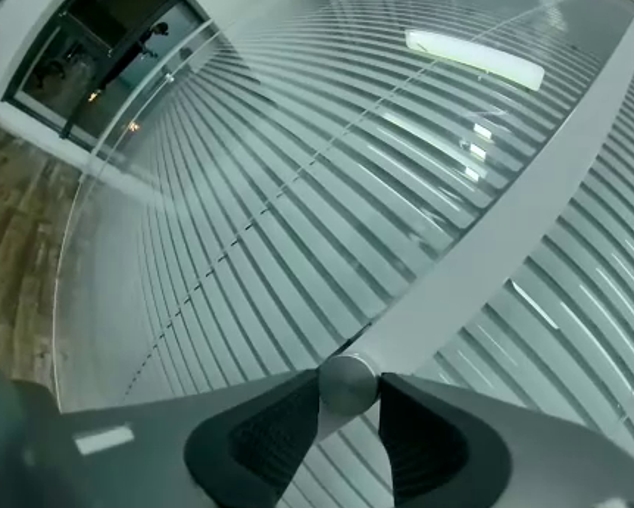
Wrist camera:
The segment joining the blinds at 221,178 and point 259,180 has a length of 73 mm.
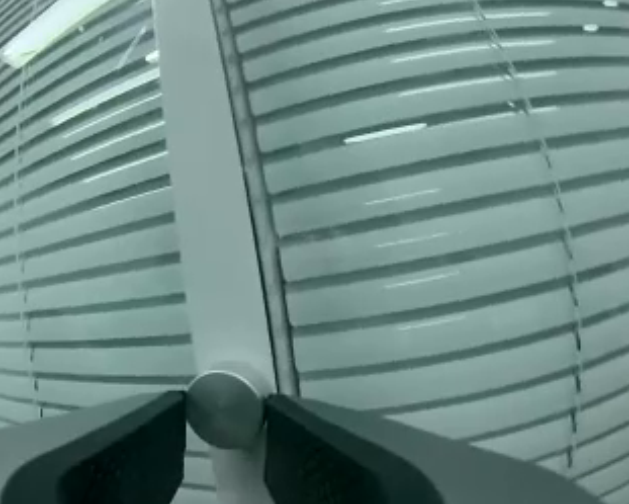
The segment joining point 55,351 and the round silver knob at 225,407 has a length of 149 mm.
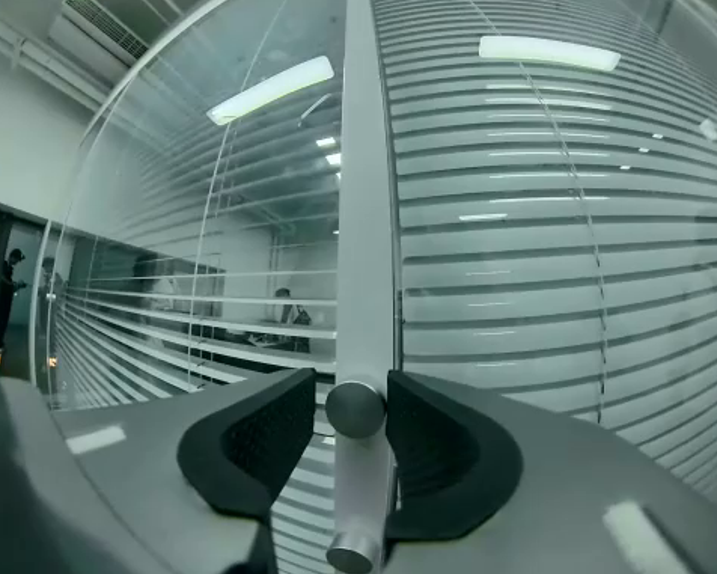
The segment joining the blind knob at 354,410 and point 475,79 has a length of 276 mm.
